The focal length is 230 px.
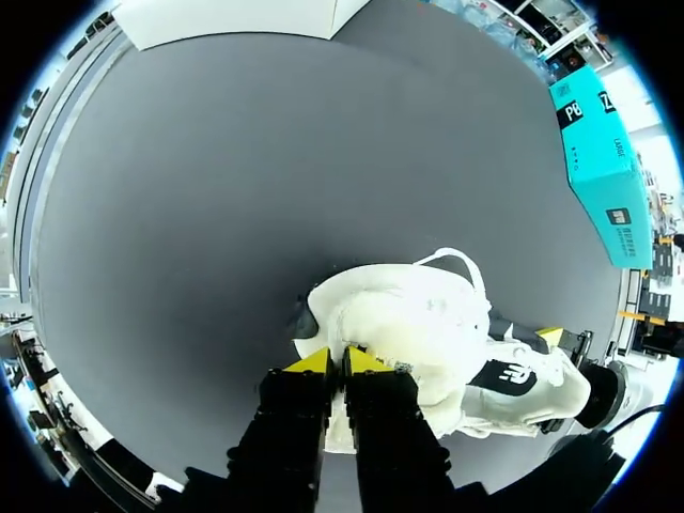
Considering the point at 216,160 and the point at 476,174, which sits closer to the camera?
the point at 216,160

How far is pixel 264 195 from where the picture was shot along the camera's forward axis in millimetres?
164

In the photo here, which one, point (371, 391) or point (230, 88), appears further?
point (230, 88)

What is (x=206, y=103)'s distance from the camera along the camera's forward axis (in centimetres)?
15.3

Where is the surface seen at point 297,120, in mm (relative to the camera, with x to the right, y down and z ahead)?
(-36, -122, 164)

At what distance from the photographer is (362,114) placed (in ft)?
0.56

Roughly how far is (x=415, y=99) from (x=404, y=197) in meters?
0.11

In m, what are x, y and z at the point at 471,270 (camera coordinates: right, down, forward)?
(0.122, 0.008, 0.184)

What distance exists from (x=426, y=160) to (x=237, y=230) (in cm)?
17.1

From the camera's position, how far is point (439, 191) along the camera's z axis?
0.18 metres

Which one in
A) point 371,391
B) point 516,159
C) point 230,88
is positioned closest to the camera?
point 371,391

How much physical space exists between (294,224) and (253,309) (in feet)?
0.24

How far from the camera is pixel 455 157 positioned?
0.18m

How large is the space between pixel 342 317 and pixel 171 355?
0.18m

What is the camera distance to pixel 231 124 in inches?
6.21

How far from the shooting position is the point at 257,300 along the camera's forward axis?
0.543ft

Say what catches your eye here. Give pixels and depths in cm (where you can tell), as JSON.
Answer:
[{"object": "shoe", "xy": [470, 358]}, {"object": "tongue", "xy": [395, 320], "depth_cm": 11.9}]

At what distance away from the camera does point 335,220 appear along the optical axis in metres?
0.17
